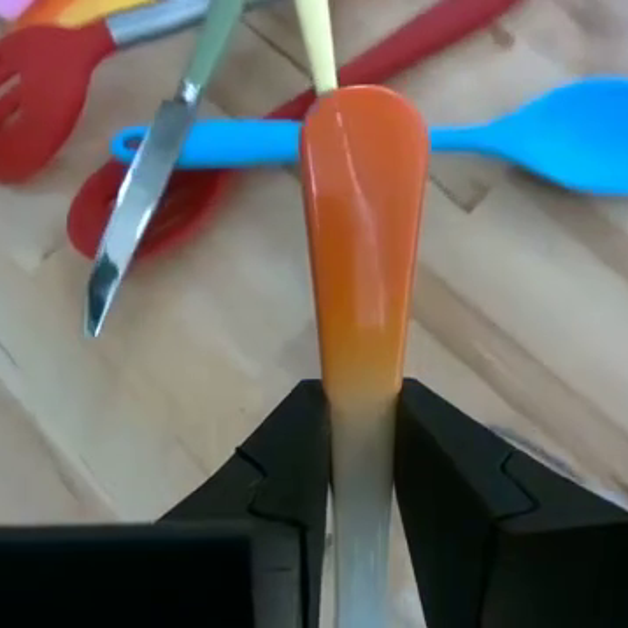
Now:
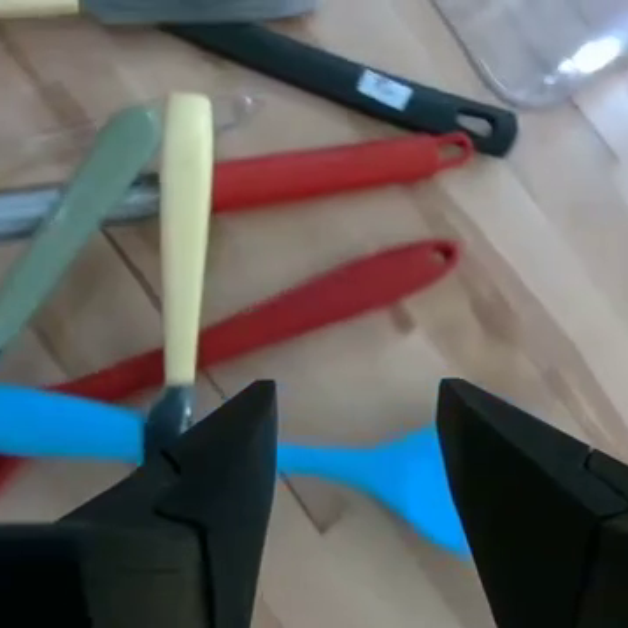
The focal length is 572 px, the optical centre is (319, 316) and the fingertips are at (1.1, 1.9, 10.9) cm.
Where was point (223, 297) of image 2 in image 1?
[353, 48]
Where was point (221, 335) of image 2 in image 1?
[357, 68]
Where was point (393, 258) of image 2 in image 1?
out of view
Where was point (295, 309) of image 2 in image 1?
[412, 37]
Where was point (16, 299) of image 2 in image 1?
[204, 53]
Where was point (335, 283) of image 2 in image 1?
[439, 12]
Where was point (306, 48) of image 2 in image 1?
out of view
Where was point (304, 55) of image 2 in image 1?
out of view
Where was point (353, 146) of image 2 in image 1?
out of view
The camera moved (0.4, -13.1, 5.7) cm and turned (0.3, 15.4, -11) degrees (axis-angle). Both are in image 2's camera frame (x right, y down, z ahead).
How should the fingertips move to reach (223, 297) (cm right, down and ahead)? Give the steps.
Same point in image 1: (353, 48)
Lens distortion: small
Corrected for the turn = (353, 48) rotated by (-0.3, -15.4, 11) degrees = (250, 46)
Shift in y = 46 - 297 = -251 px
Pixels from centre = 46 - 316 = -270 px
Depth = (focal length * move down - pixels from centre * move ahead) / shift = (572 * (-13.1) - (-270) * 5.7) / (-251) = (-7493.2 - (-1539)) / (-251) = -5954.2 / (-251) = 23.7 cm
Right of the camera = (x - centre x) * depth / focal length = (223 - 319) * 23.7 / 572 = -4.0 cm
Down from the camera = (y - centre y) * depth / focal length = (297 - 316) * 23.7 / 572 = -0.8 cm
Offset = (right, down, depth) - fingertips = (-4.0, -0.8, 23.7) - (1.1, 1.9, 10.9) = (-5.1, -2.7, 12.8) cm
Between the fingers? no
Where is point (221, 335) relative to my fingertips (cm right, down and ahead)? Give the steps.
Same point in image 1: (357, 68)
Lens distortion: small
Corrected for the turn = (357, 68) rotated by (-0.3, -15.4, 11) degrees = (250, 67)
Shift in y = 67 - 335 = -268 px
Pixels from centre = 67 - 316 = -249 px
Depth = (focal length * move down - pixels from centre * move ahead) / shift = (572 * (-13.1) - (-249) * 5.7) / (-268) = (-7493.2 - (-1419.3)) / (-268) = -6073.9 / (-268) = 22.7 cm
Right of the camera = (x - centre x) * depth / focal length = (221 - 319) * 22.7 / 572 = -3.9 cm
Down from the camera = (y - centre y) * depth / focal length = (335 - 316) * 22.7 / 572 = 0.8 cm
Offset = (right, down, depth) - fingertips = (-3.9, 0.8, 22.7) - (1.1, 1.9, 10.9) = (-5.0, -1.1, 11.8) cm
Between the fingers? no
